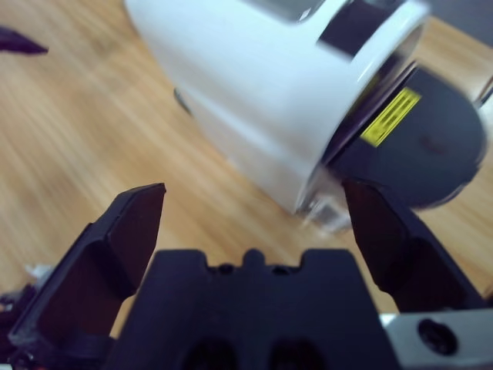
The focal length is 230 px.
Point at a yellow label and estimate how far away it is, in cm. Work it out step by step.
Position in the image: (392, 116)
Edges: (383, 109), (398, 123)
Size in pixels = √((398 - 383)² + (123 - 109)²) = 21 px
Actual size ≈ 1.3 cm
Distance = focal length × actual size / size in pixels = 230 × 1.3 / 21 = 14.2 cm
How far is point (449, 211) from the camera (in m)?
0.285
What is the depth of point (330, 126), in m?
0.118
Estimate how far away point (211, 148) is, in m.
0.343
